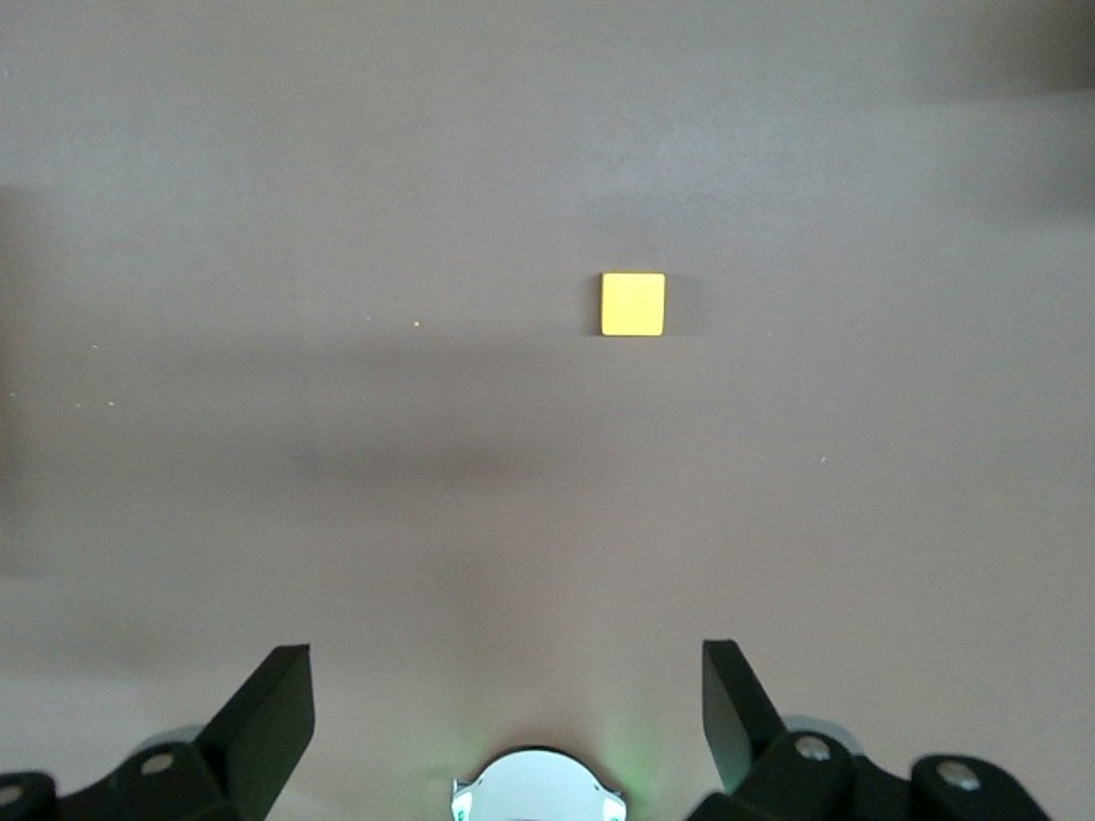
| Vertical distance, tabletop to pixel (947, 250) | 0 millimeters |
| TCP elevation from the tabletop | 448 millimeters |
